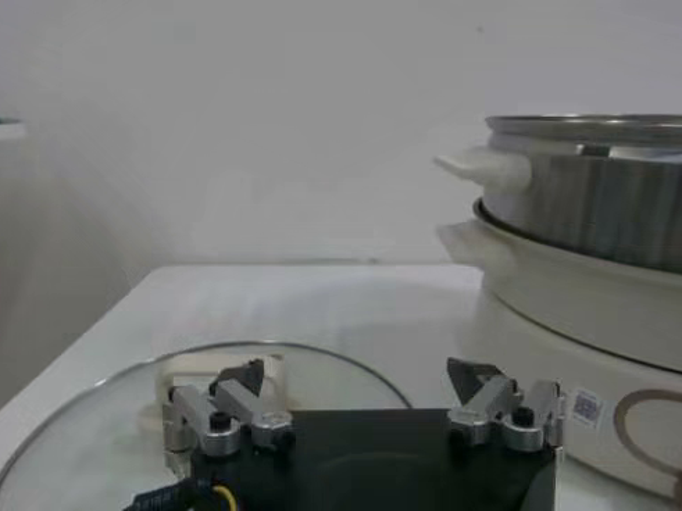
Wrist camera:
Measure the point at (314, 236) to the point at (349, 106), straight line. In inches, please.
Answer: 7.6
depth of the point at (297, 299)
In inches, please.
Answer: 22.4
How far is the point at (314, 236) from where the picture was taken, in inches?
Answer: 27.0
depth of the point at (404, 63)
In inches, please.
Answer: 23.9
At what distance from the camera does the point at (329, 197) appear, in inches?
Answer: 26.2
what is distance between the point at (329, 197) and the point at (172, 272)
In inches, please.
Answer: 9.9
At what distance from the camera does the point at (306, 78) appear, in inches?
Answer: 24.2
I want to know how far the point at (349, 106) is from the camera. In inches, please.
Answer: 24.6
